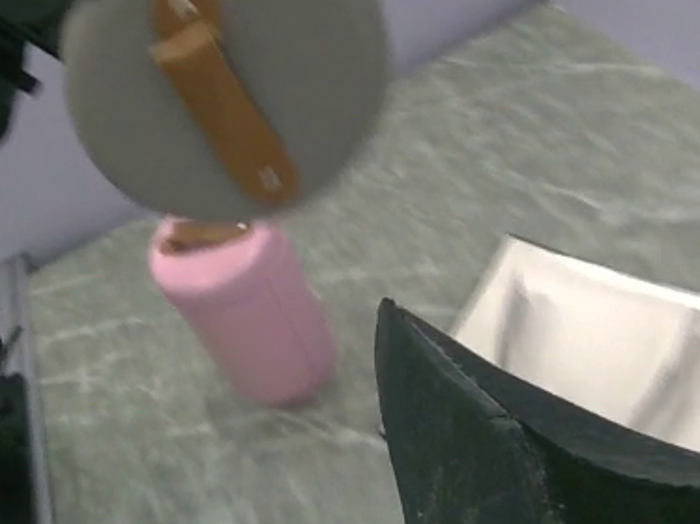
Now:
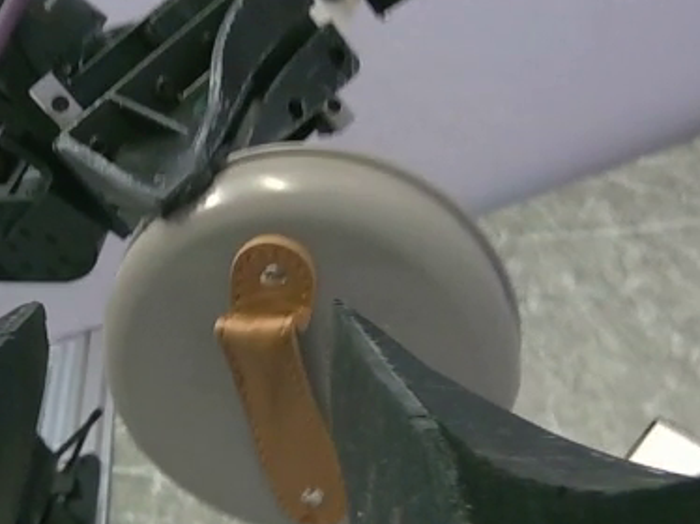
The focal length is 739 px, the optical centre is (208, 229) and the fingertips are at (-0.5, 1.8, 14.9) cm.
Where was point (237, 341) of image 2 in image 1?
[176, 66]
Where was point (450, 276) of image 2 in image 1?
out of view
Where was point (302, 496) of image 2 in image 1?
[263, 185]
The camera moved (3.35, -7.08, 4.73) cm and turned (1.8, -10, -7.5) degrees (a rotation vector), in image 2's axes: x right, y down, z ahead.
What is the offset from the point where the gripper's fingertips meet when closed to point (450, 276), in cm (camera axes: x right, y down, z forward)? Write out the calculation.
Match in image 1: out of view, so can't triangulate
Depth by eye ≈ 16.3 cm
Right of the camera = (x − centre x) × depth ÷ focal length = (450 − 208) × 16.3 ÷ 739 = 5.3 cm
Down from the camera = (y − centre y) × depth ÷ focal length = (276 − 229) × 16.3 ÷ 739 = 1.0 cm
Offset = (right, down, depth) − fingertips = (5.3, 1.0, 16.3) − (-0.5, 1.8, 14.9) = (5.8, -0.8, 1.4) cm
Between the fingers? no
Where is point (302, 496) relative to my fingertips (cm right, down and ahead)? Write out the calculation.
Match in image 1: (263, 185)
Lens distortion: small
Without the rotation = (263, 185) rotated by (-1.8, 10, 7.5) degrees = (399, 224)
Disparity in y = 224 − 496 = -272 px
Pixels from centre = 224 − 229 = -5 px
Depth = (focal length × move down − pixels from centre × move ahead) ÷ disparity = (739 × (-7.08) − (-5) × 4.73) ÷ (-272) = (-5232.12 − (-23.65)) ÷ (-272) = -5208.47 ÷ (-272) = 19.1 cm
Right of the camera = (x − centre x) × depth ÷ focal length = (302 − 208) × 19.1 ÷ 739 = 2.4 cm
Down from the camera = (y − centre y) × depth ÷ focal length = (496 − 229) × 19.1 ÷ 739 = 6.9 cm
Offset = (right, down, depth) − fingertips = (2.4, 6.9, 19.1) − (-0.5, 1.8, 14.9) = (2.9, 5.1, 4.2) cm
Between the fingers? no
